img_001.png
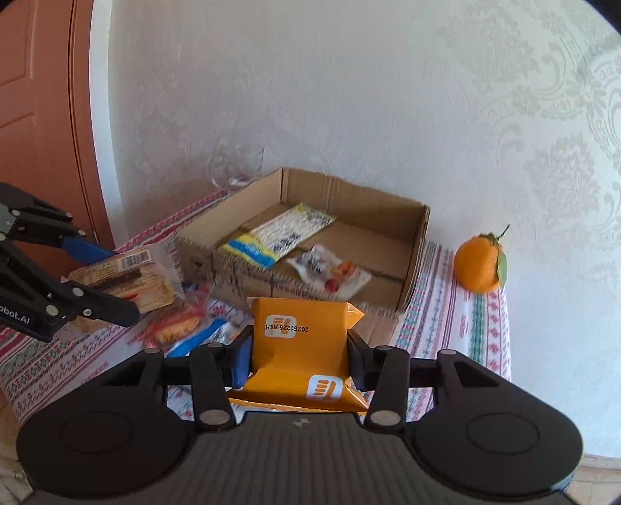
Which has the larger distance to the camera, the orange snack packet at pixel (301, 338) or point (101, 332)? Point (101, 332).
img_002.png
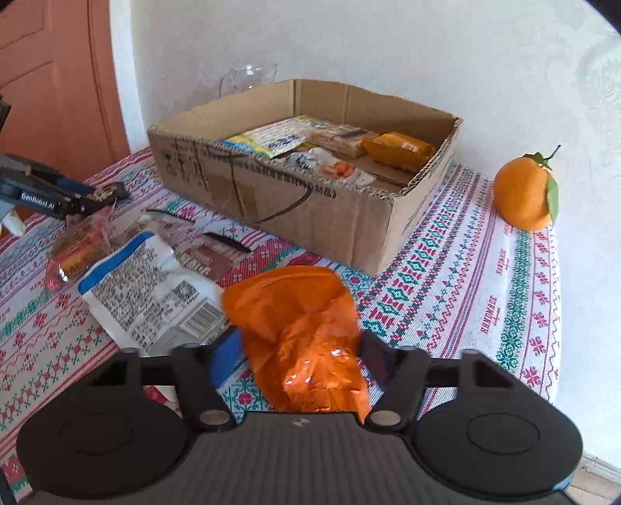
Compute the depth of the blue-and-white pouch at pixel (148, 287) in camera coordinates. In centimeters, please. 16.9 cm.
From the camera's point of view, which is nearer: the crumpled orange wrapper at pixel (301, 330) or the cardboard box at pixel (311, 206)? The crumpled orange wrapper.
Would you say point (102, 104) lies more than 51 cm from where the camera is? Yes.
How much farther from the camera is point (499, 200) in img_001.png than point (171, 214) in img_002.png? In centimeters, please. 13.3 cm.
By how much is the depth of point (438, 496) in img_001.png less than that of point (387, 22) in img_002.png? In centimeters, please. 24.8 cm.
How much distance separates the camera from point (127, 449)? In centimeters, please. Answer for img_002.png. 4.1 cm.
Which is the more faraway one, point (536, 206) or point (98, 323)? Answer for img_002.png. Point (536, 206).
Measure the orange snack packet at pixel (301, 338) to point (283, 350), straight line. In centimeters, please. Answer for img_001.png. 0.9 cm.
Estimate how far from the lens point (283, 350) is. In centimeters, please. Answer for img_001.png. 12.3 cm.
